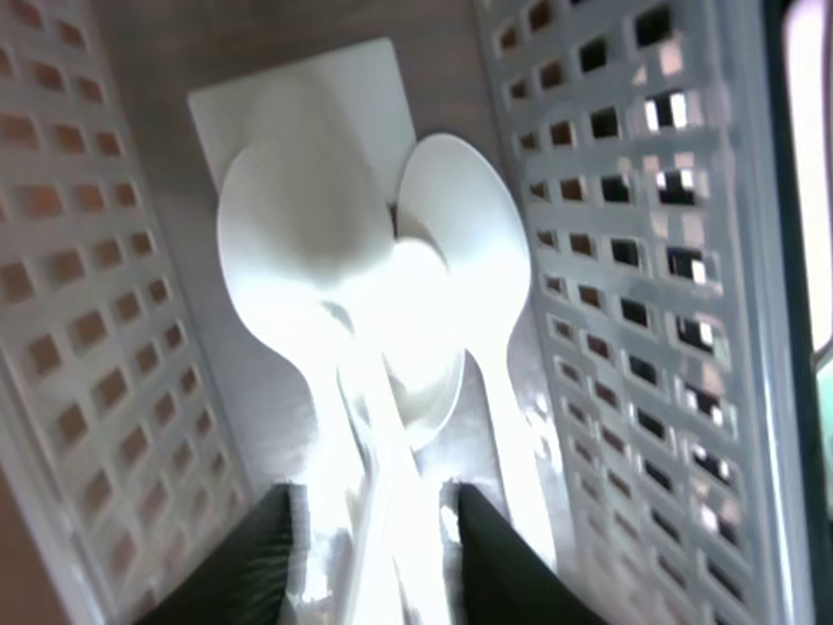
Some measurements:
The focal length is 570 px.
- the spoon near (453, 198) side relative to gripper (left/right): right
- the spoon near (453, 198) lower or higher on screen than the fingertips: higher
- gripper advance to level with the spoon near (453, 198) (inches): 3.8
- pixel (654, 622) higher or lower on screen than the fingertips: lower
